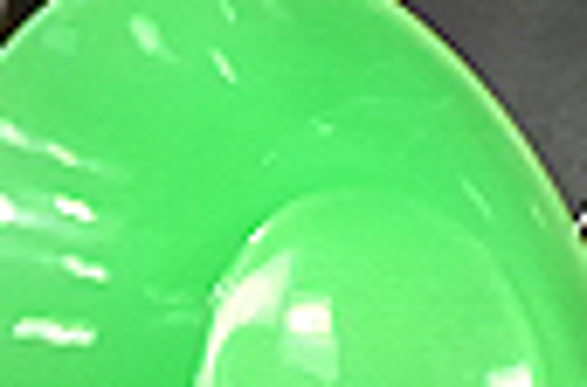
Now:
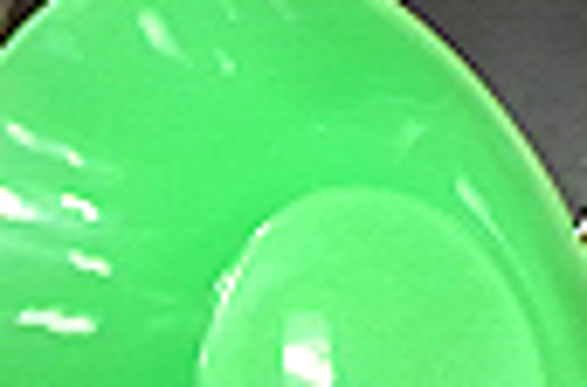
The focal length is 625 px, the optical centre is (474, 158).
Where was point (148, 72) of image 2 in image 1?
moved
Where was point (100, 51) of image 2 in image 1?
moved
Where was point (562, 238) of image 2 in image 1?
on the gripper
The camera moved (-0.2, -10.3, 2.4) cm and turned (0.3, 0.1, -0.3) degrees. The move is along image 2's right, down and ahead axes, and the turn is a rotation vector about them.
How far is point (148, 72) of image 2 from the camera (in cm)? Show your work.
Same point in image 1: it moved, so can't triangulate
Depth ≈ 17.9 cm
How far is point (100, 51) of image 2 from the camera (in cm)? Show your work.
Same point in image 1: it moved, so can't triangulate
Depth ≈ 17.5 cm
